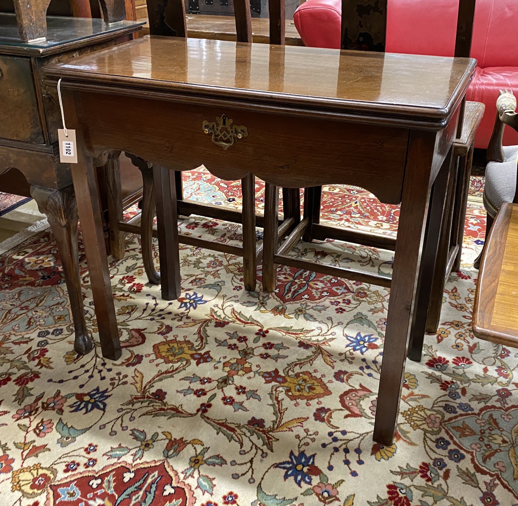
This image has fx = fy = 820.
how far away is the auction lot tag at (67, 146) from the camera in this shot
Report lengths in m. Leave out the unit.
1.61
When you look at this photo, can you tell me which of the two, the drawer front at (249, 144) or the spot at pixel (62, 308), is positioned farther away from the camera that took it?
spot at pixel (62, 308)
Tell me the distance from the viewpoint to the spot at pixel (340, 105). Report lengths in m. Leave out the unit.
1.35
Tell me how far into the scene the spot at pixel (221, 125) sits, measured from the camera. Report lengths in m. Leave out the unit.
1.47
Camera-to-spot at pixel (387, 179) range, in m? Leave out the unit.
1.41
